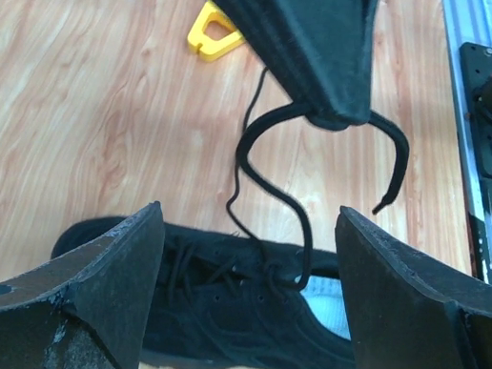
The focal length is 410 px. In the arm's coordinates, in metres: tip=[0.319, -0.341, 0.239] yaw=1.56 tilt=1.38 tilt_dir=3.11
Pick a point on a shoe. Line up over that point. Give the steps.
Shoe: pixel (233, 318)
Spot straight below the gripper: (219, 291)
Gap right in the picture: about 0.009 m
Gap up in the picture: about -0.017 m
Picture right, in the arm's axes = (cos(yaw), sin(yaw)) = (cos(1.56), sin(1.56)) = (0.011, 1.000)
Picture up, in the arm's axes = (-sin(yaw), cos(yaw)) = (-1.000, 0.011)
Move = gap right * picture right + gap up * picture up = 0.009 * (0.011, 1.000) + (-0.017) * (-1.000, 0.011) = (0.017, 0.009) m
Target = tip + move = (0.319, -0.341) + (0.017, 0.009) = (0.336, -0.332) m
Distance to move = sqrt(0.017^2 + 0.009^2) = 0.019 m
Lined up already (within 0.02 m)? 0.019 < 0.02, so yes
